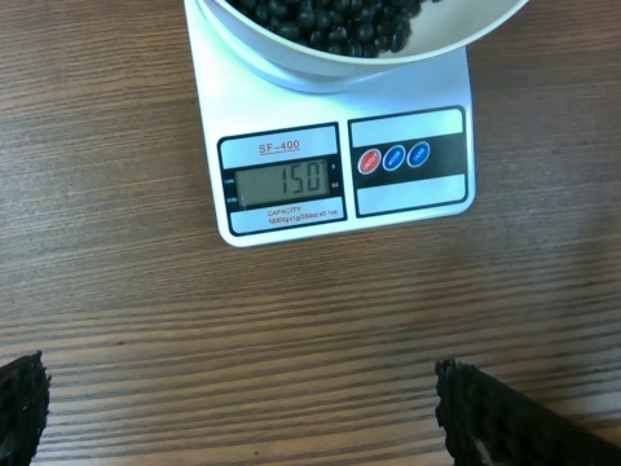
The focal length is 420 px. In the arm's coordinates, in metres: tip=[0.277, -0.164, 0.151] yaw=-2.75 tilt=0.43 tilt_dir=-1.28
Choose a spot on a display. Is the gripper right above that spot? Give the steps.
Display: at (290, 181)
Spot straight below the gripper: (238, 280)
Gap right in the image ~ 0.029 m
Gap up in the image ~ 0.059 m
Image right, in the arm's axes = (cos(yaw), sin(yaw)) = (cos(-2.75), sin(-2.75)) = (-0.924, -0.382)
Image up, in the arm's axes = (-sin(yaw), cos(yaw)) = (0.382, -0.924)
Move = gap right * image right + gap up * image up = 0.029 * (-0.924, -0.382) + 0.059 * (0.382, -0.924) = (-0.004, -0.066) m
Target = tip + move = (0.277, -0.164) + (-0.004, -0.066) = (0.273, -0.230) m
Distance to move = sqrt((-0.004)**2 + (-0.066)**2) = 0.066 m
Lined up (within 0.02 m)? 0.066 >= 0.02, so no
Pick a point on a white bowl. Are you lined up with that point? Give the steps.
White bowl: at (453, 21)
Spot straight below the gripper: (238, 280)
Gap right in the image ~ 0.096 m
Gap up in the image ~ 0.128 m
Image right, in the arm's axes = (cos(yaw), sin(yaw)) = (cos(-2.75), sin(-2.75)) = (-0.924, -0.382)
Image up, in the arm's axes = (-sin(yaw), cos(yaw)) = (0.382, -0.924)
Move = gap right * image right + gap up * image up = 0.096 * (-0.924, -0.382) + 0.128 * (0.382, -0.924) = (-0.040, -0.155) m
Target = tip + move = (0.277, -0.164) + (-0.040, -0.155) = (0.237, -0.319) m
Distance to move = sqrt((-0.040)**2 + (-0.155)**2) = 0.160 m
Lined up (within 0.02 m)? 0.160 >= 0.02, so no
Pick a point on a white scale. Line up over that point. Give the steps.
White scale: at (349, 159)
Spot straight below the gripper: (238, 280)
Gap right in the image ~ 0.063 m
Gap up in the image ~ 0.071 m
Image right, in the arm's axes = (cos(yaw), sin(yaw)) = (cos(-2.75), sin(-2.75)) = (-0.924, -0.382)
Image up, in the arm's axes = (-sin(yaw), cos(yaw)) = (0.382, -0.924)
Move = gap right * image right + gap up * image up = 0.063 * (-0.924, -0.382) + 0.071 * (0.382, -0.924) = (-0.031, -0.090) m
Target = tip + move = (0.277, -0.164) + (-0.031, -0.090) = (0.246, -0.254) m
Distance to move = sqrt((-0.031)**2 + (-0.090)**2) = 0.095 m
Lined up before the move (within 0.02 m)? 0.095 >= 0.02, so no
